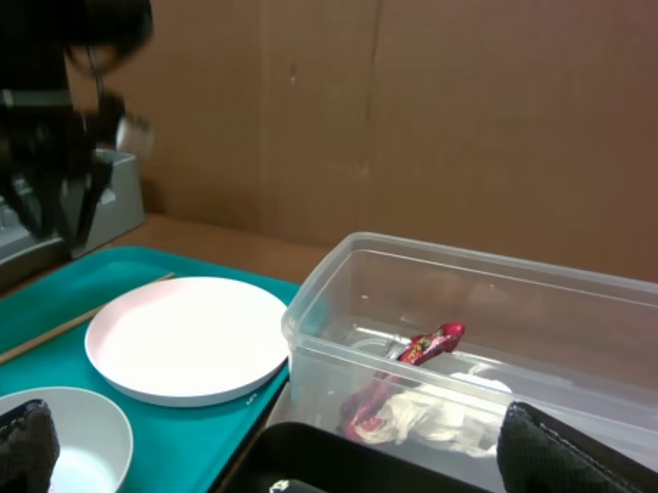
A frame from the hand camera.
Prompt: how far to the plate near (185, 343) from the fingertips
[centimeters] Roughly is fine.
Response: around 34 centimeters

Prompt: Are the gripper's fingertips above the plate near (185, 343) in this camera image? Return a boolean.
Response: false

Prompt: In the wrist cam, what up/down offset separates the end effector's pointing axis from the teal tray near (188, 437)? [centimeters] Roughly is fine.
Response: 18 centimeters down

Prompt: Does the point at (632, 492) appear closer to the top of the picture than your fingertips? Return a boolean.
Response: false

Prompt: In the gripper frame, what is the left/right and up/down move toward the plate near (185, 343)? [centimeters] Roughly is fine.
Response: 8 centimeters left and 18 centimeters down

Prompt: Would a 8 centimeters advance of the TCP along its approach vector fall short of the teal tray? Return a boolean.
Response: true

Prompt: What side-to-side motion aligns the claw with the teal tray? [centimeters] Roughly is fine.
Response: 6 centimeters left

